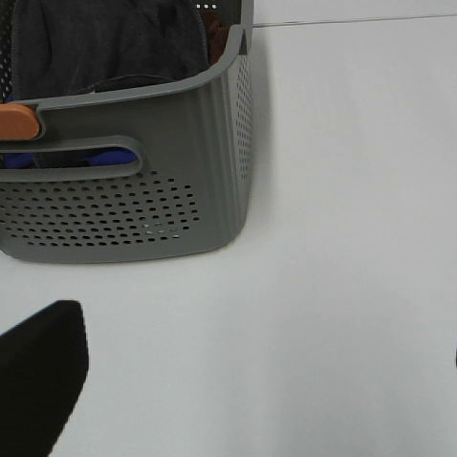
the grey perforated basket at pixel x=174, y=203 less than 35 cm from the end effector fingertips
yes
